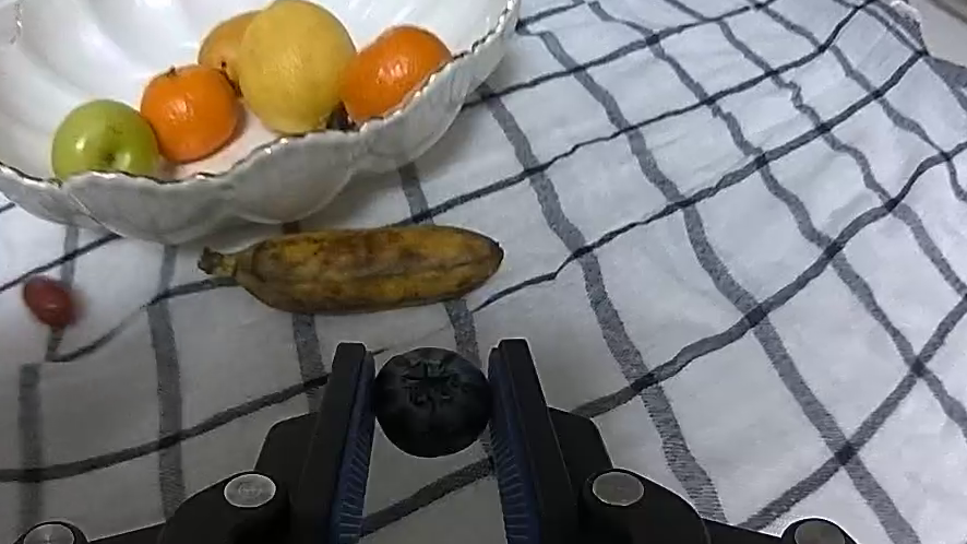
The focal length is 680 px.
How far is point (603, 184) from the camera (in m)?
0.28
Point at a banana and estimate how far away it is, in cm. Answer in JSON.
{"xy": [358, 269], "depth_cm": 22.5}
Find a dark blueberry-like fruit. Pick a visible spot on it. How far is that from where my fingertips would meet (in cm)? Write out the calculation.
Where the fingertips would meet: at (433, 370), depth ≈ 12.9 cm
Dark blueberry-like fruit: at (431, 402), depth ≈ 11.3 cm
Forward = object depth − fingertip depth = 11.3 − 12.9 = -1.6 cm
Right of the fingertips ≈ -0.1 cm
Down from the fingertips ≈ 0.1 cm
Straight-line distance = √(forward² + right² + down²) = √((-1.6)² + (-0.1)² + 0.1²) = 1.6 cm
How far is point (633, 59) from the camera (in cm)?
35.0
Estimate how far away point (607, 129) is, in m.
0.30
